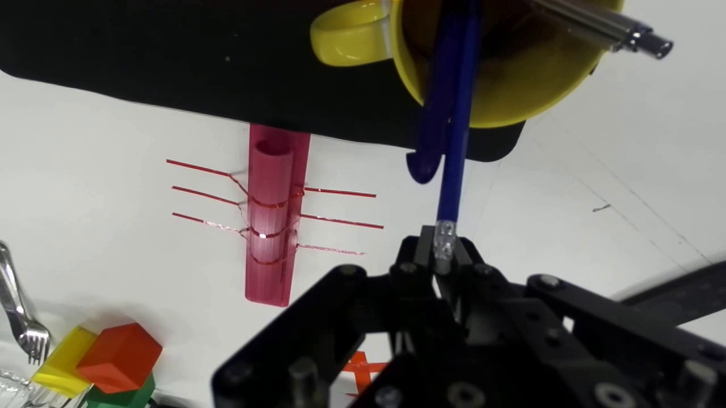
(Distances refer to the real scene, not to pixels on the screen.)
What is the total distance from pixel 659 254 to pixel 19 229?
562 mm

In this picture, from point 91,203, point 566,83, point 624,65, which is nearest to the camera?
point 566,83

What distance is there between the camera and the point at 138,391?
17.85 inches

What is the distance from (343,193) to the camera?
0.308 m

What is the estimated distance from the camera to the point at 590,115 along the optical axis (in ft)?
0.841

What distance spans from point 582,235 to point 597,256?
0.029 metres

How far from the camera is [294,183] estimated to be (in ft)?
0.989

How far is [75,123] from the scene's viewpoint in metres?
0.292

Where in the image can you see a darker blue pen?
[424,166]

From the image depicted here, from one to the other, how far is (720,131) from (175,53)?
0.360 metres

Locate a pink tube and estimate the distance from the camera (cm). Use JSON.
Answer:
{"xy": [271, 221], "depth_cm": 29.7}

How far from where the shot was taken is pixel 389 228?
324 mm

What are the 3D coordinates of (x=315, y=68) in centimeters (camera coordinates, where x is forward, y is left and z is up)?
(24.9, 2.7, 8.7)

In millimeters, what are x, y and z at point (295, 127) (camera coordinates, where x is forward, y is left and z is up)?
(274, 43, 54)

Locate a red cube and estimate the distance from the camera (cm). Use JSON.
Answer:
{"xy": [121, 353], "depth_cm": 40.2}

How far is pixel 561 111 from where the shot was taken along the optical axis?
10.09 inches

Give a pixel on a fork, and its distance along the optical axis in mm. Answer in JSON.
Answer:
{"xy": [32, 334], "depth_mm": 448}

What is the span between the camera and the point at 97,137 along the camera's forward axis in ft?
0.978

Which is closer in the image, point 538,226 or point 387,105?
point 387,105

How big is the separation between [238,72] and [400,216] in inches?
6.36

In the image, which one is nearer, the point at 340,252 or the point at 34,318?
the point at 340,252
